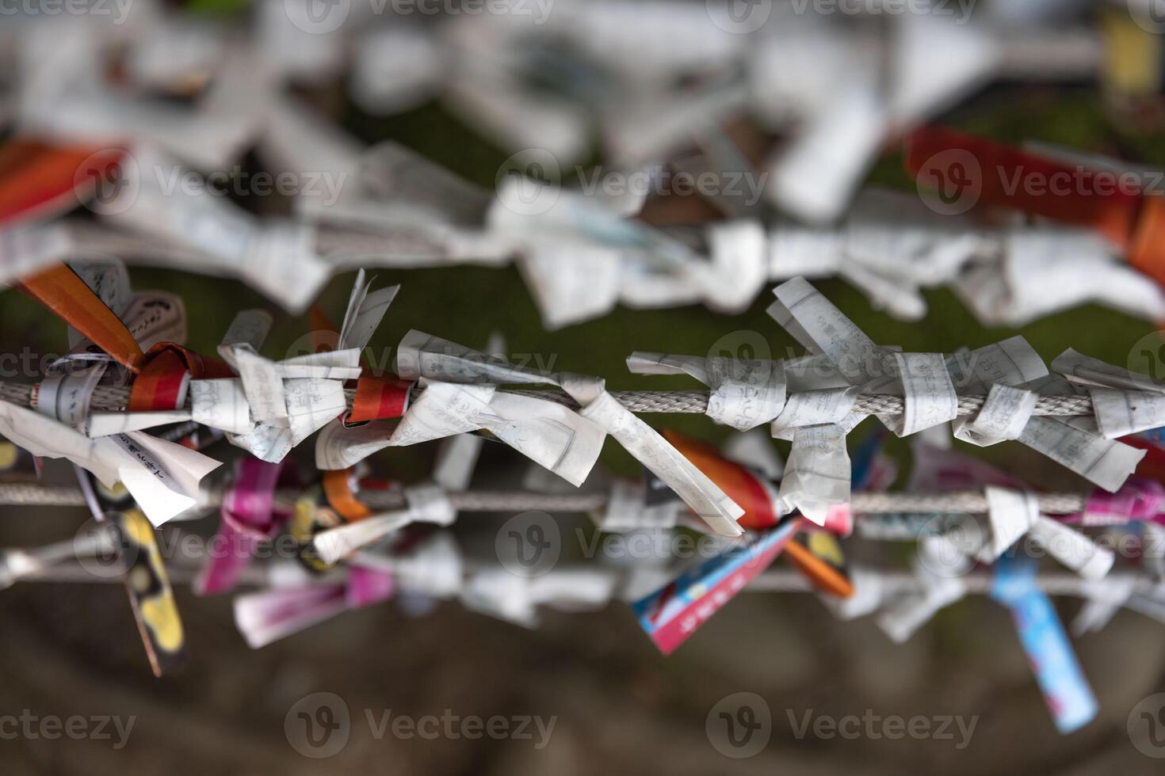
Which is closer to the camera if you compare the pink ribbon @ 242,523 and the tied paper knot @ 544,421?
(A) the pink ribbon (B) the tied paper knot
B
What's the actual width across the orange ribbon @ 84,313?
1.1 centimetres
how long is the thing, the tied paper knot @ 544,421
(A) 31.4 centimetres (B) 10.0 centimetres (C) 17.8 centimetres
B
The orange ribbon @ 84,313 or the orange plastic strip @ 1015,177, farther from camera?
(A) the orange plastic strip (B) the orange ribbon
A
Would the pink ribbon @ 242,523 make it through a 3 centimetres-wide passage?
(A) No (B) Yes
B
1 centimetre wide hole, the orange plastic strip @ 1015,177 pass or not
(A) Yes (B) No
B
